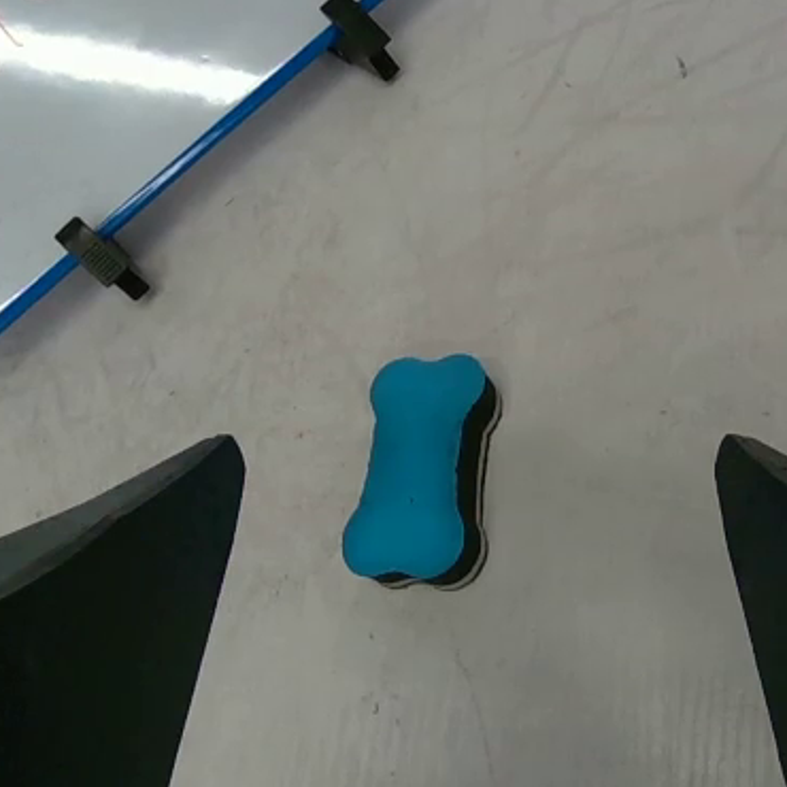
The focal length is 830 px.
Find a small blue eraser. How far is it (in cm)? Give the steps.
Position in the image: (417, 532)
Endpoints: (411, 583), (431, 363)
Size in the image = √((431 − 411)² + (583 − 363)²) = 221 px
Actual size ≈ 7.0 cm
Distance from the camera = focal length × actual size / size in the image = 830 × 7.0 / 221 = 26.3 cm
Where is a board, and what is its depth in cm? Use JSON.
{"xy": [43, 24], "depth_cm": 35.2}
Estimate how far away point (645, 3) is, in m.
0.353
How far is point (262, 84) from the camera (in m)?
0.362
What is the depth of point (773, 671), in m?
0.124
